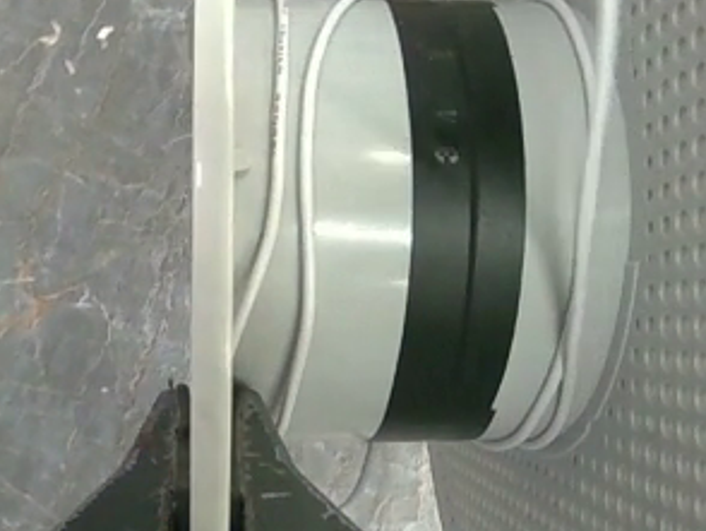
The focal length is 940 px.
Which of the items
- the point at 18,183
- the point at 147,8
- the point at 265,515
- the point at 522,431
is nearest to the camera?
the point at 265,515

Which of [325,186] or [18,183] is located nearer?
[325,186]

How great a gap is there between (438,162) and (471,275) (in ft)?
0.055

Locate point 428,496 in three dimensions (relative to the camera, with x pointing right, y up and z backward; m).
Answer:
(0.029, -0.092, -0.380)

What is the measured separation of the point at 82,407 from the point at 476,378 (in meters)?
0.264

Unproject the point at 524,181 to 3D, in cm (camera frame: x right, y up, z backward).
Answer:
(2.4, 1.2, -13.8)

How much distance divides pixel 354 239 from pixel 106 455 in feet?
0.859

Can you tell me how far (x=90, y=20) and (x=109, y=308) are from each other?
141mm

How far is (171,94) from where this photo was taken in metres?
0.422

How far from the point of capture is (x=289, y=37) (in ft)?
0.462

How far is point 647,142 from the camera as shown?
13.6 centimetres

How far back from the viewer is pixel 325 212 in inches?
5.33

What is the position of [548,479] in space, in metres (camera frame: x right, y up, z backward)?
(0.033, -0.037, -0.166)

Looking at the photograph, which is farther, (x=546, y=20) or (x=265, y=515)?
(x=546, y=20)

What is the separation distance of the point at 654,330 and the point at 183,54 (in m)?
0.338

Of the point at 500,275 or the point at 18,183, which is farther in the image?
the point at 18,183

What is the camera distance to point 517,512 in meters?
0.179

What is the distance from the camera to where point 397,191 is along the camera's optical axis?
0.138 meters

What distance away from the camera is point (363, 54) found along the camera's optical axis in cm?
14.4

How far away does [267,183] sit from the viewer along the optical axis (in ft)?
0.434

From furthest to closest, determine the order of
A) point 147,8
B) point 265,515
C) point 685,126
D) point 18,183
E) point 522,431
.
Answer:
1. point 147,8
2. point 18,183
3. point 522,431
4. point 685,126
5. point 265,515

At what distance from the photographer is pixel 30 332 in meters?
0.377

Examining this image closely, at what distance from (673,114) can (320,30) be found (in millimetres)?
51
